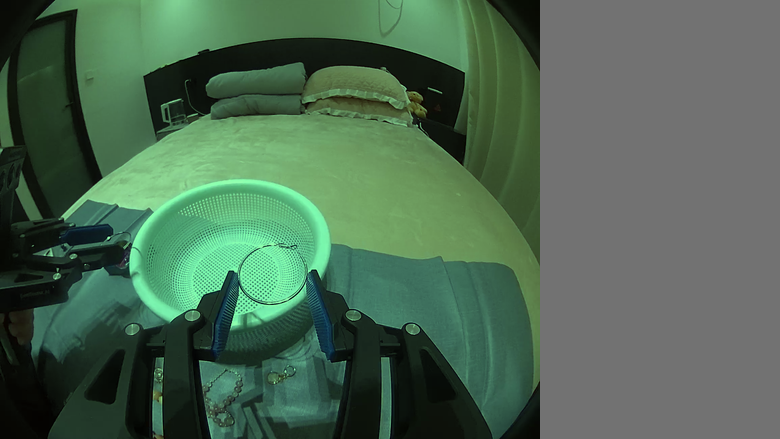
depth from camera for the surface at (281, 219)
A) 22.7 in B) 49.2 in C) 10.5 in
C)
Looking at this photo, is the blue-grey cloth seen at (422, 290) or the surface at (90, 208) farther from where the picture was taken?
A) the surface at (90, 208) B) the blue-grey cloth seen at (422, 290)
A)
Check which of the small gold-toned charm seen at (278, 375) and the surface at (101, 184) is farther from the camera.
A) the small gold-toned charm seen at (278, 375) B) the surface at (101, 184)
B)
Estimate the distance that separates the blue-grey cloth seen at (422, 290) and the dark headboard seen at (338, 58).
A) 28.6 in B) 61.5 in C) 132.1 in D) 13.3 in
B)
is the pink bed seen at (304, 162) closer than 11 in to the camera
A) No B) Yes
A)
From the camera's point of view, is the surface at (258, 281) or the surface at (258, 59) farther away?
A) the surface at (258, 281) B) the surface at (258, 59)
B)
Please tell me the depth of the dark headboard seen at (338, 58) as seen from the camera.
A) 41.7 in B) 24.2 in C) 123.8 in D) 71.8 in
A)
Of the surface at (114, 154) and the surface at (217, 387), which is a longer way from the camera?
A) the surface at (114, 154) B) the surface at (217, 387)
A)
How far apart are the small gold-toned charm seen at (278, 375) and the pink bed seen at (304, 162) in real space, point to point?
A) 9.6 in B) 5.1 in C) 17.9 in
C)
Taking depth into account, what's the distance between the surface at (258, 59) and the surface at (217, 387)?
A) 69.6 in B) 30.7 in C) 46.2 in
A)
